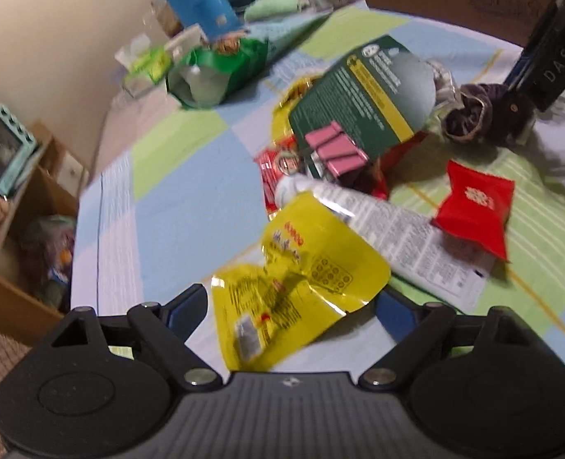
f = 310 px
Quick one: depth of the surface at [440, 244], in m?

The surface at [440, 244] sits about 0.148 m away.

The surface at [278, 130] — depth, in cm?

Somewhere near 25.4 cm.

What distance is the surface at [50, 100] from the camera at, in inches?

Around 39.3 in.

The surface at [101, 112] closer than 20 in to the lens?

No

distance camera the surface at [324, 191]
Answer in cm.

It's roughly 18.1 cm from the lens.

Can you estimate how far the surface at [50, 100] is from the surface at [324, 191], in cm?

It comes to 146.0 cm.

